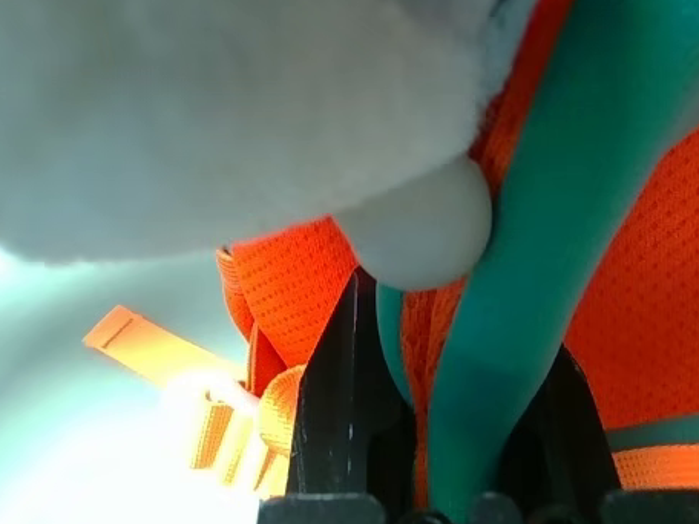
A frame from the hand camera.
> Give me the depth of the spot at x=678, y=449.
The depth is 12.5cm.
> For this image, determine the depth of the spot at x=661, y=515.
I'd estimate 6.2cm.
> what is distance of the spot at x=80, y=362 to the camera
Its depth is about 31.1cm.
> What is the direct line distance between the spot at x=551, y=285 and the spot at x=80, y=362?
~29.1cm
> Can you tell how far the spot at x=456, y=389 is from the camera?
It's 8.2cm away.
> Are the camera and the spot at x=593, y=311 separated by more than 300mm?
No.
